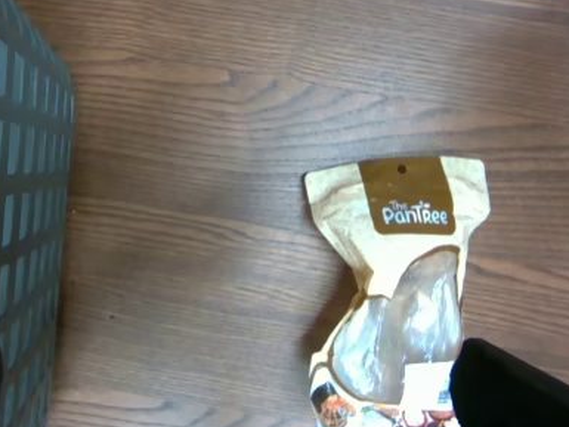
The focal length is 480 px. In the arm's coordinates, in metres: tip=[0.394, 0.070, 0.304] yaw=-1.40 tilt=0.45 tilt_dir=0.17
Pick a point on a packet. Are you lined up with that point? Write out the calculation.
Packet: pixel (399, 207)
Where the gripper would land: (220, 225)
Offset right in the image ~ 0.139 m
Offset up in the image ~ 0.019 m
Image right, in the arm's axes = (cos(yaw), sin(yaw)) = (cos(-1.40), sin(-1.40)) = (0.170, -0.985)
Image up, in the arm's axes = (-sin(yaw), cos(yaw)) = (0.985, 0.170)
Move = offset right * image right + offset up * image up = 0.139 * (0.170, -0.985) + 0.019 * (0.985, 0.170) = (0.042, -0.134) m
New position = tip + move = (0.394, 0.070) + (0.042, -0.134) = (0.436, -0.064) m
Length of the move = sqrt(0.042**2 + (-0.134)**2) = 0.140 m
Lined up (within 0.02 m)? 0.140 >= 0.02, so no
